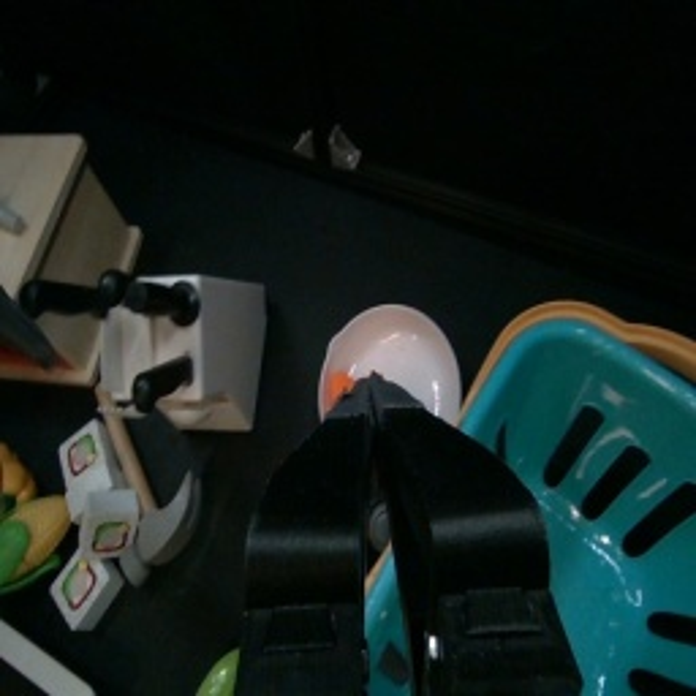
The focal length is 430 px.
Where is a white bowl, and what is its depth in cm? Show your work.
Pixel: (387, 357)
Edge pixels: (325, 362), (458, 364)
Span in the image = √((458 − 325)² + (364 − 362)²) = 133 px
Physical span ≈ 11.2 cm
Depth = focal length × physical span ÷ span in the image = 430 × 11.2 ÷ 133 = 36.2 cm
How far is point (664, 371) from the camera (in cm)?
23.8
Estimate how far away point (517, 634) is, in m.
0.067
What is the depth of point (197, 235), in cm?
49.4
